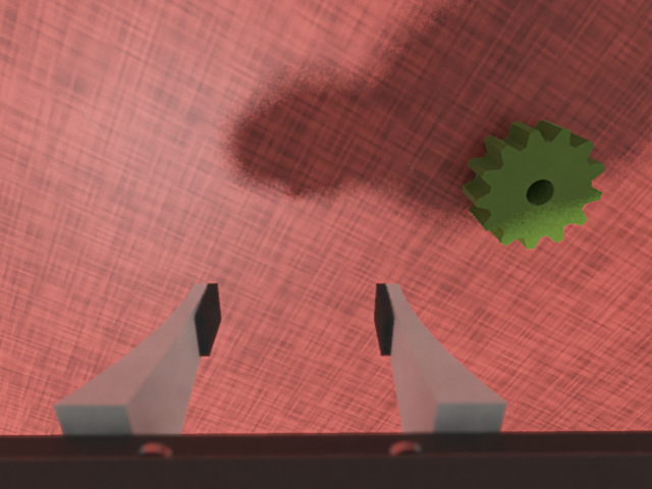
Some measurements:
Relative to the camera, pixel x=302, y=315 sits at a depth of 0.186 m.
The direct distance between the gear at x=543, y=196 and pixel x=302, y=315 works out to 0.102 m.
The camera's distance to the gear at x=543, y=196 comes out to 0.154 m.
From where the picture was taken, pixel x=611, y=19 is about 0.140 m away.
